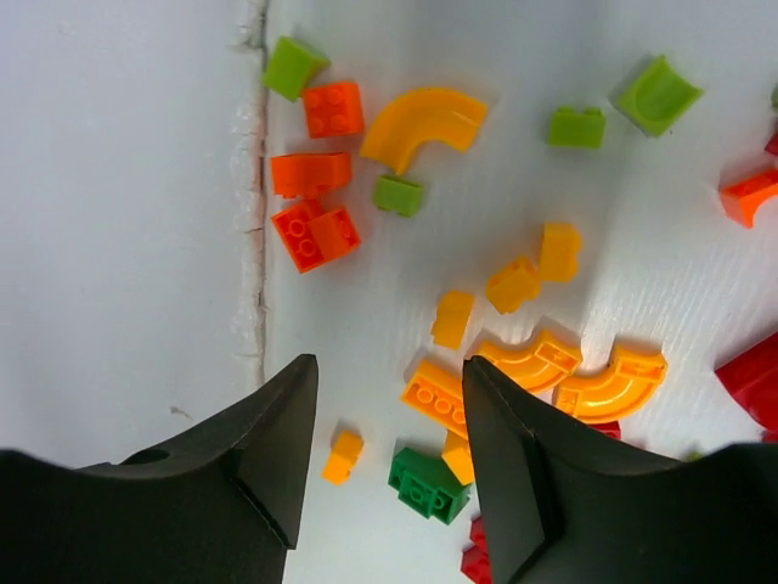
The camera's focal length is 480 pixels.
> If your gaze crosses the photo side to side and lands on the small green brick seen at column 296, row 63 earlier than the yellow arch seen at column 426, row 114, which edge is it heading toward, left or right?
right
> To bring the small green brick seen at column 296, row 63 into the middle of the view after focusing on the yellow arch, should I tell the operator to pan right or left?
left
